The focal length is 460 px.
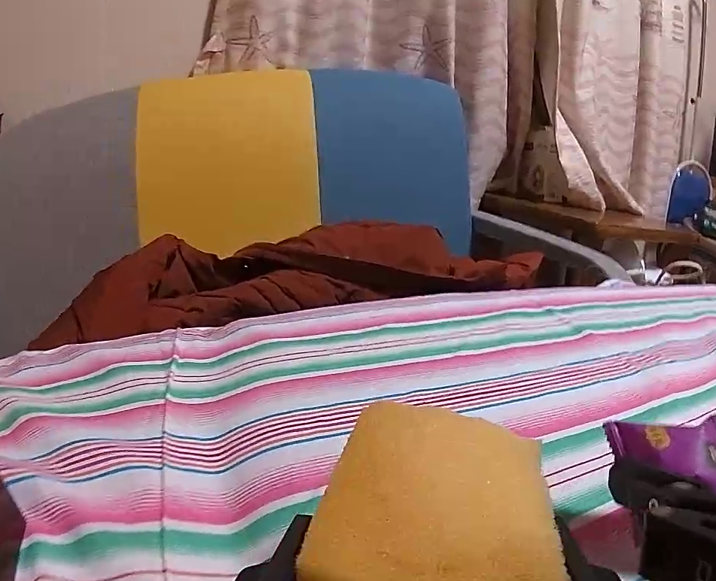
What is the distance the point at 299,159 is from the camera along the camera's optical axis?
0.947m

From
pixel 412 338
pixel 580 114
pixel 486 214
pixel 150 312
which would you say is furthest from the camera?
pixel 580 114

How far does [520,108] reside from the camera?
1258 millimetres

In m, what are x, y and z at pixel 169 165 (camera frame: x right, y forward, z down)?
(-0.380, 0.864, -0.266)

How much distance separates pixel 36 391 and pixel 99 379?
6.0 cm

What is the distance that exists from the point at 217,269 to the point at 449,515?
1.753ft

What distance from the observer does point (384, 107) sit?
1.012 metres

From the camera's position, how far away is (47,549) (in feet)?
0.508

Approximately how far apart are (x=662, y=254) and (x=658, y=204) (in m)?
0.482

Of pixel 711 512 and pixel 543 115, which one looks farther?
pixel 543 115

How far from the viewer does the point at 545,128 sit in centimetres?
123.4

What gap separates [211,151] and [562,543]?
944 millimetres

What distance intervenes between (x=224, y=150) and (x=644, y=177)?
4.626 ft

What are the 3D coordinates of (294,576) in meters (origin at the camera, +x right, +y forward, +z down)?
(-0.014, 0.079, 0.056)

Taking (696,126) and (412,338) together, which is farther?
(696,126)

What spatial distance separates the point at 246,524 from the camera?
184 mm

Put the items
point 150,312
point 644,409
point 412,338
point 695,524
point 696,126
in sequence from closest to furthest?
point 695,524, point 644,409, point 412,338, point 150,312, point 696,126

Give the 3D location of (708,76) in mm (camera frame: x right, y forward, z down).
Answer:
(1544, 1565, -1155)

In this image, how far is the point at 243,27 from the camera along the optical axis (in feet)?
3.350

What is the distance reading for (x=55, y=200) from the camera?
0.797 m

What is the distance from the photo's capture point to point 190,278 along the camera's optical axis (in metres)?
0.580

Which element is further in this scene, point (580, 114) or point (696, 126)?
point (696, 126)

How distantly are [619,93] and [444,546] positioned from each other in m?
1.658
